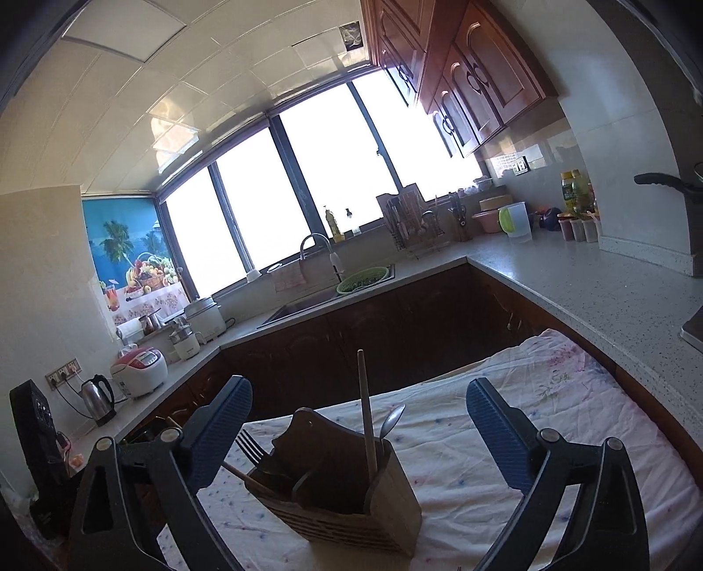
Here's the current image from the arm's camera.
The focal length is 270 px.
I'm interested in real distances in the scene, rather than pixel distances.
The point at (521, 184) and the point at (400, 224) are 0.79 m apart.
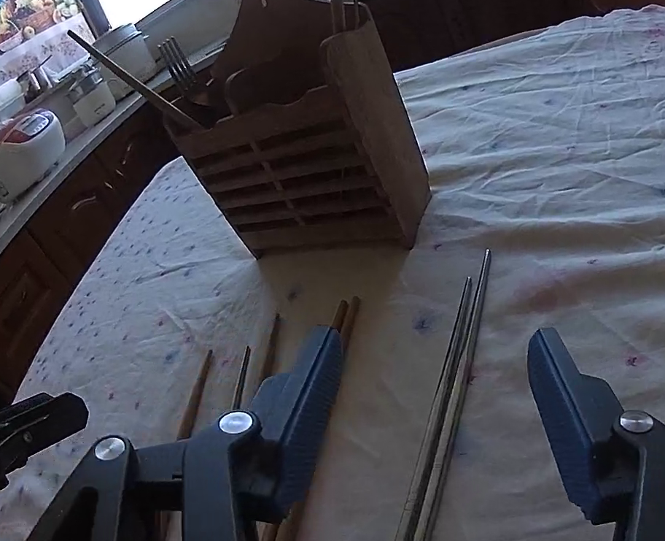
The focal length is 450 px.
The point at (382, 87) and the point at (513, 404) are 0.19 m apart.
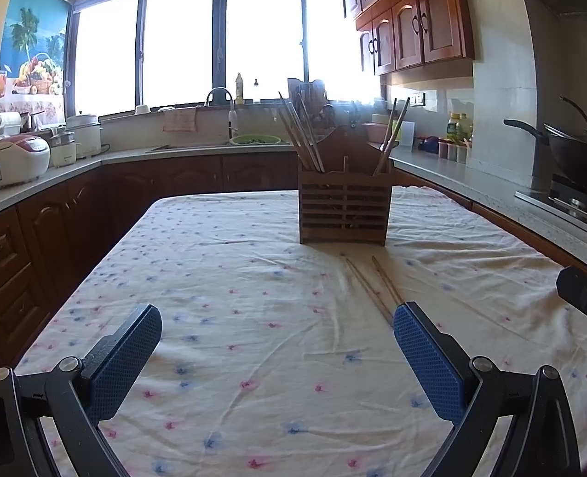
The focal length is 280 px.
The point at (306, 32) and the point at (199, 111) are 1.05 m apart.
